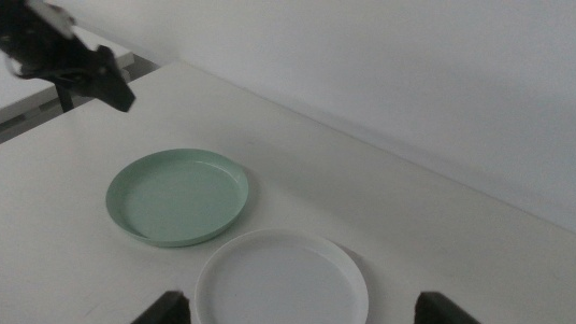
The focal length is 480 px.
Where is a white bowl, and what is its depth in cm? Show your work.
Pixel: (282, 299)
Opposite edges: (197, 285), (366, 322)
Apparent span = √((366 − 197)² + (322 − 285)²) = 173 px
True span ≈ 18.9 cm
Distance = focal length × true span ÷ apparent span = 480 × 18.9 ÷ 173 = 52.4 cm
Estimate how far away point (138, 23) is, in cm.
97.5
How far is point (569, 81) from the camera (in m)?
0.533
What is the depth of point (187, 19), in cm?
87.6
